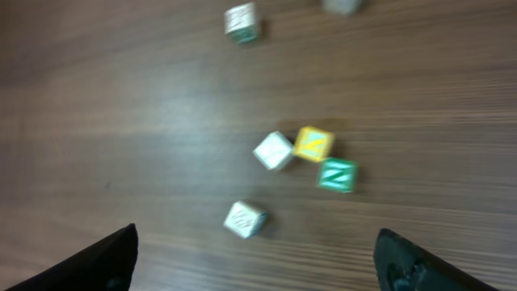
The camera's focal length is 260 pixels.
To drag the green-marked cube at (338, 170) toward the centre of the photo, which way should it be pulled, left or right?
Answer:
left
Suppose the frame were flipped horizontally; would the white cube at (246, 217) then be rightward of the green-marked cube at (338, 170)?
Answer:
yes
